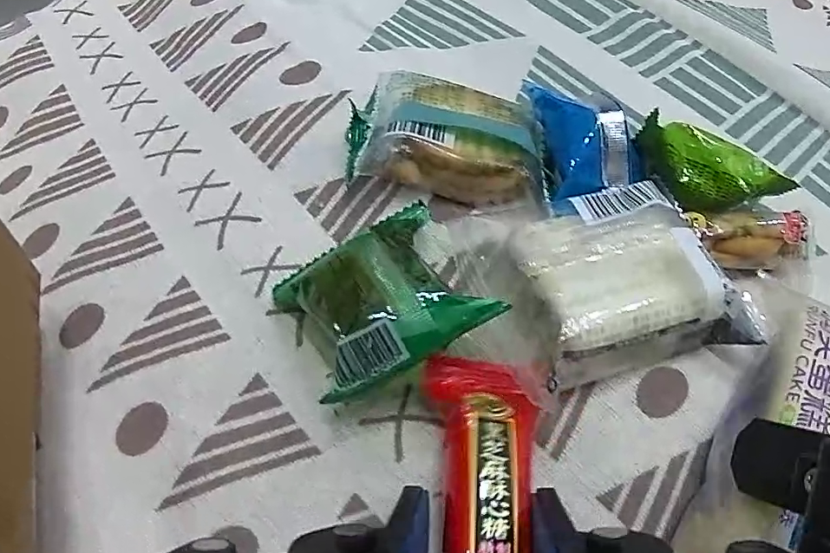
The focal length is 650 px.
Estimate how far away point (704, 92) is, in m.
0.28
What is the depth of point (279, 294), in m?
0.18
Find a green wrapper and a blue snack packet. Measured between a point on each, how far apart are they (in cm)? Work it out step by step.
Green wrapper: pixel (375, 302), depth ≈ 16.3 cm
Blue snack packet: pixel (591, 153), depth ≈ 21.1 cm
Difference across the image ≈ 8.4 cm
Depth difference = 21.1 − 16.3 = 4.8 cm
Distance = √(difference across the image² + depth difference²) = √(8.4² + 4.8²) = 9.7 cm
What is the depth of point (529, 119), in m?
0.22
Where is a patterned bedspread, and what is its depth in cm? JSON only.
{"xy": [153, 130], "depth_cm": 22.1}
